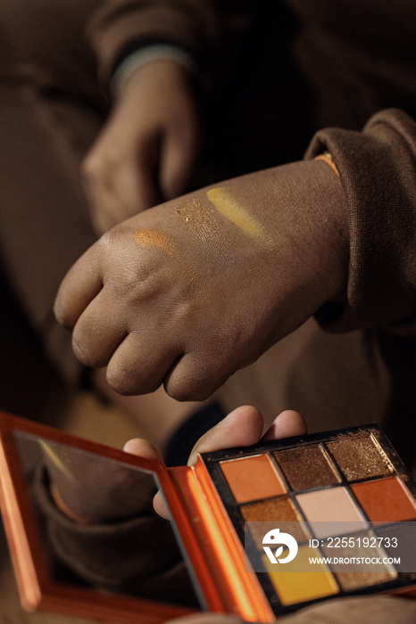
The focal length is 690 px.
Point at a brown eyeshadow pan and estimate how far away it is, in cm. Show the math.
Location: (360, 456)
Edge pixels: (327, 442), (393, 471)
Apparent size = √((393 - 327)² + (471 - 442)²) = 72 px
Physical size ≈ 2.6 cm
Distance = focal length × physical size / apparent size = 690 × 2.6 / 72 = 24.9 cm
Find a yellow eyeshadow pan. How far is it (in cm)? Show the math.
Location: (302, 580)
Edge pixels: (269, 576), (336, 585)
Apparent size = √((336 - 269)² + (585 - 576)²) = 68 px
Physical size ≈ 2.1 cm
Distance = focal length × physical size / apparent size = 690 × 2.1 / 68 = 21.3 cm
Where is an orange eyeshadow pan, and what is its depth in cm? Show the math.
Location: (252, 478)
Edge pixels: (221, 470), (284, 487)
Apparent size = √((284 - 221)² + (487 - 470)²) = 65 px
Physical size ≈ 2.2 cm
Distance = focal length × physical size / apparent size = 690 × 2.2 / 65 = 23.4 cm
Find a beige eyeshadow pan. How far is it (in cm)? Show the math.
Location: (330, 511)
Edge pixels: (296, 499), (366, 522)
Apparent size = √((366 - 296)² + (522 - 499)²) = 74 px
Physical size ≈ 2.5 cm
Distance = focal length × physical size / apparent size = 690 × 2.5 / 74 = 23.3 cm
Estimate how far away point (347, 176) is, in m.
0.26
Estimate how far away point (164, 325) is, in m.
0.25
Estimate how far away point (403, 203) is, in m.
0.26
